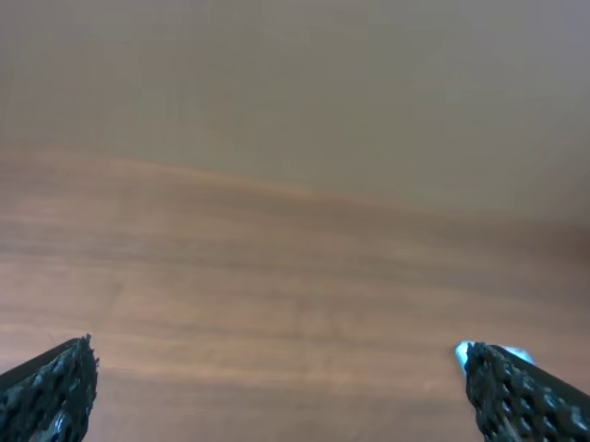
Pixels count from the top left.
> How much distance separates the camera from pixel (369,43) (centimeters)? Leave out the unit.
54.9
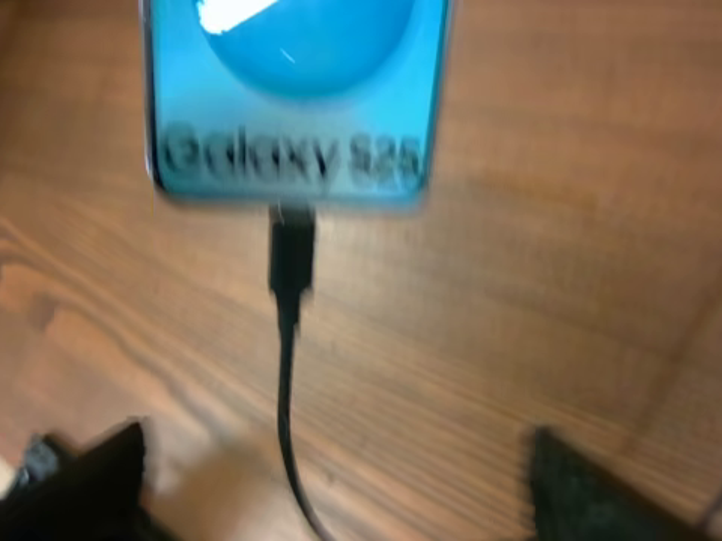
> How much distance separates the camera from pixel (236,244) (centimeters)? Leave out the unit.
43.6
